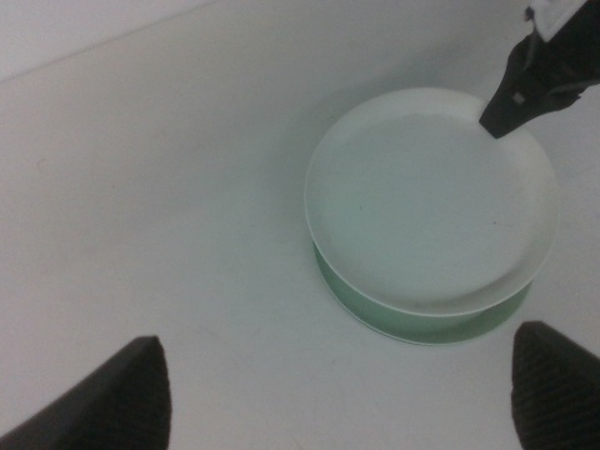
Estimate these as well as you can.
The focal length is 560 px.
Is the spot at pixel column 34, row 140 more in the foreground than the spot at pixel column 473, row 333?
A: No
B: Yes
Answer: A
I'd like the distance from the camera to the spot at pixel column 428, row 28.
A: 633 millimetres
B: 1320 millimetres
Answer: A
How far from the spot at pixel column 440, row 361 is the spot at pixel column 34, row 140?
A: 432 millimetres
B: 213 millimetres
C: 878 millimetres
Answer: A
